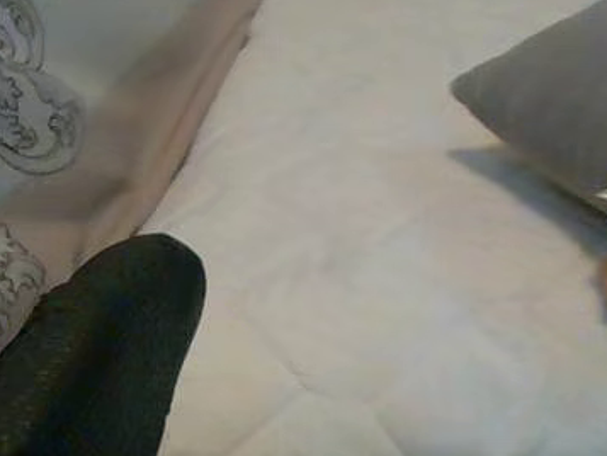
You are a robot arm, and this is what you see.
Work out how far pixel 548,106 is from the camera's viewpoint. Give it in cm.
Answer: ~43.3 centimetres
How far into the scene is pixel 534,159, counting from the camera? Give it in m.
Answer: ~0.453 metres
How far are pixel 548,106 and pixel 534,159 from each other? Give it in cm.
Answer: ~3.7 centimetres
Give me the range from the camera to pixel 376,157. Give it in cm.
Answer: ~58.8 centimetres
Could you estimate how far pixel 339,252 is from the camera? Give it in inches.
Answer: ~19.4 inches
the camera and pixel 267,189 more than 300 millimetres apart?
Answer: Yes
